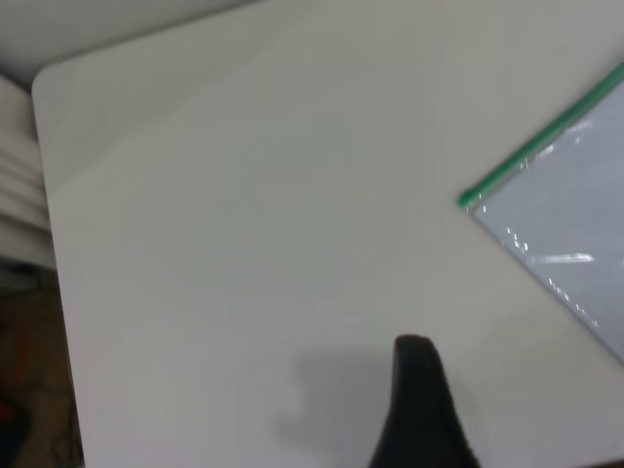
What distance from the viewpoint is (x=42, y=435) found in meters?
1.480

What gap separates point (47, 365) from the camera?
151.5cm

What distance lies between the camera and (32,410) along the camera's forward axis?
149.5 cm

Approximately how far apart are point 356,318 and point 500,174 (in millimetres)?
203

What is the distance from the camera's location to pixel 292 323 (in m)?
0.598

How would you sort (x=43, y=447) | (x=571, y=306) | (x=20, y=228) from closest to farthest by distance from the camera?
(x=571, y=306) → (x=20, y=228) → (x=43, y=447)

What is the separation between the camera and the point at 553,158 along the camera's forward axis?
594 mm

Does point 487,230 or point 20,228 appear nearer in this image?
point 487,230

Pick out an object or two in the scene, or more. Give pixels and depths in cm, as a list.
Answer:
- bag (470, 202): 59.6 cm

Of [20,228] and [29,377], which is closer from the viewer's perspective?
[20,228]

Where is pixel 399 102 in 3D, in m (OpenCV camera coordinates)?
(0.084, -0.145, 0.626)

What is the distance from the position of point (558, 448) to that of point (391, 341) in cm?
17.5

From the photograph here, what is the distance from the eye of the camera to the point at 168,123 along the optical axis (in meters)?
0.658

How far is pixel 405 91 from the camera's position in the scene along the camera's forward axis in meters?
0.628

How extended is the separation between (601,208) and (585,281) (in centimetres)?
7.3

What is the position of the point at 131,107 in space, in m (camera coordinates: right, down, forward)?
(-0.208, -0.148, 0.668)

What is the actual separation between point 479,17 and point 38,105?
1.624 ft

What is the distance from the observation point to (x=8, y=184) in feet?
2.241
